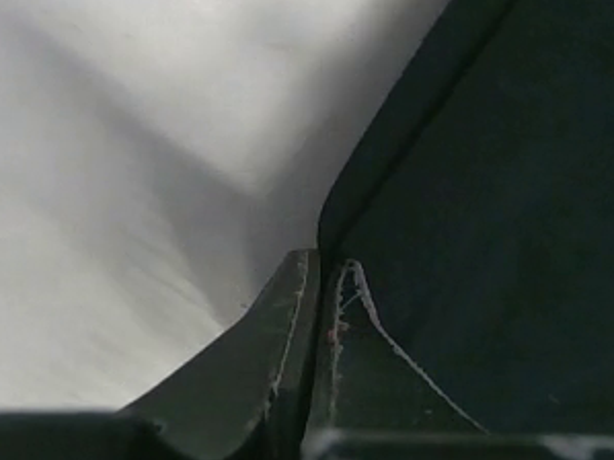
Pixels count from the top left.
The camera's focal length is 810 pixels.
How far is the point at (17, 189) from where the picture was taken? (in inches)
Somewhere near 6 inches.

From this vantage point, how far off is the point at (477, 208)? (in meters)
The camera is 0.20 meters from the point at (477, 208).

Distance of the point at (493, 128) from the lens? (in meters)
0.19 meters from the camera.

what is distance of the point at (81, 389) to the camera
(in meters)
0.18 meters from the camera.

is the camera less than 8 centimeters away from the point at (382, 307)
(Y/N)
N

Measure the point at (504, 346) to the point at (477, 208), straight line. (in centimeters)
They're about 5 centimeters apart.

